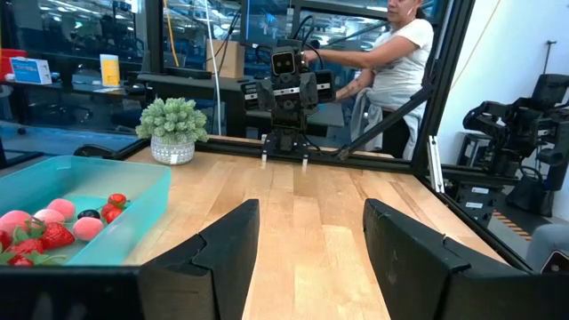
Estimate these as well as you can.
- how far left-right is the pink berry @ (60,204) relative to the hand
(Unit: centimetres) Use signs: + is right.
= -32.7
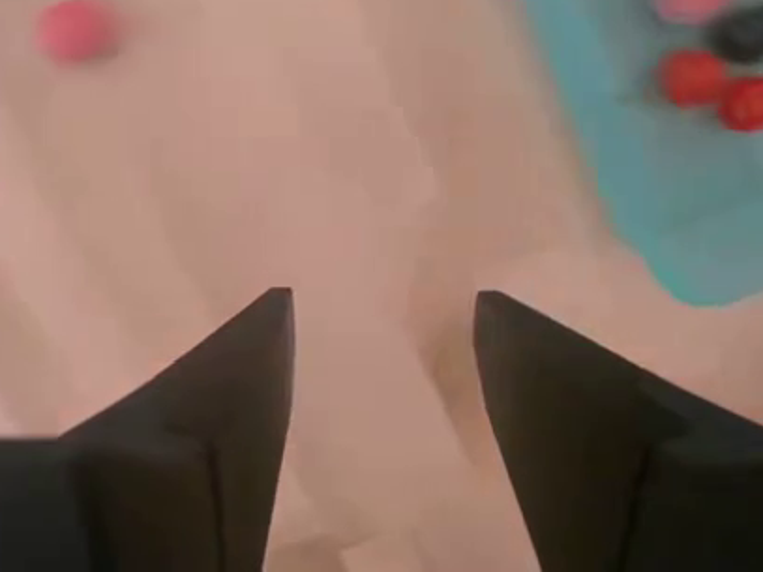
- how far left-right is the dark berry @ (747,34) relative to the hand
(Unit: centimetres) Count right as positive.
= 16.9
